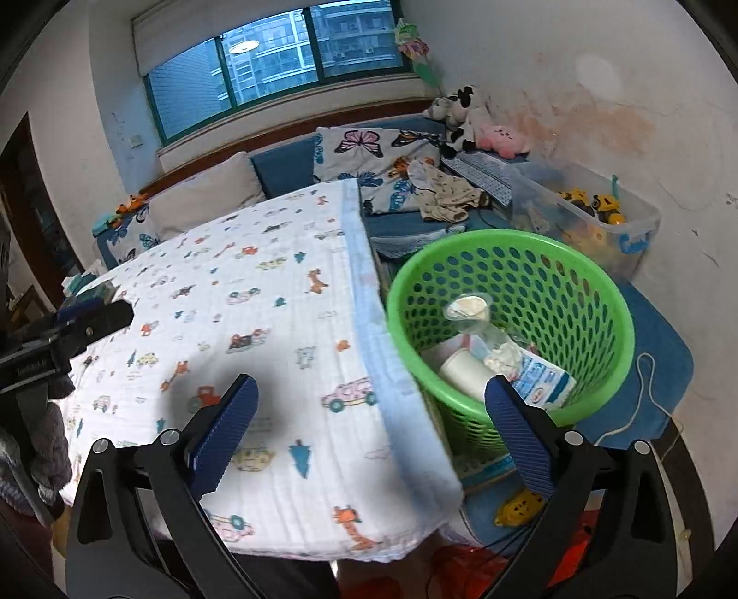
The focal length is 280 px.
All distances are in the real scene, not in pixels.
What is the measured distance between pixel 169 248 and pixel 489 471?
84.2cm

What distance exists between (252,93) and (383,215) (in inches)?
62.78

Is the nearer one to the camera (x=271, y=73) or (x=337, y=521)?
(x=337, y=521)

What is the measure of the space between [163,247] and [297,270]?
20.52 inches

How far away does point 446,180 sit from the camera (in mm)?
1063

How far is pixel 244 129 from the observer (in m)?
1.636

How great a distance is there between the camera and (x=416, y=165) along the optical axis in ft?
3.761

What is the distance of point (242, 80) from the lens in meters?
1.515

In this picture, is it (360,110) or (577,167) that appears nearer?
(577,167)

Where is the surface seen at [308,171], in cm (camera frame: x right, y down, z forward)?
(-30.2, -61.5, 126.7)

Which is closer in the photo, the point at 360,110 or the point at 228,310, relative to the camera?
the point at 228,310

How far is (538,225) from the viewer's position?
2.272 ft

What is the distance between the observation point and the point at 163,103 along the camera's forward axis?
1410 millimetres

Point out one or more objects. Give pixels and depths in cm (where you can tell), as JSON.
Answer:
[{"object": "white paper cup", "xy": [464, 369], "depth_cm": 29.3}, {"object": "crumpled tissue", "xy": [503, 355], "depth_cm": 31.8}, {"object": "blue-white packet", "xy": [547, 383], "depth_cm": 28.8}, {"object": "clear plastic cup", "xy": [468, 310]}, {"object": "green perforated basket", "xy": [577, 277], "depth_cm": 29.7}]

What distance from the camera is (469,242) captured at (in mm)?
359

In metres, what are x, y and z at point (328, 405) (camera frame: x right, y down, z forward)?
(-0.035, 0.089, 0.223)

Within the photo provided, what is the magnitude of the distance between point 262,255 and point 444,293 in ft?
0.959

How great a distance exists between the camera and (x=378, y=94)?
1.675m
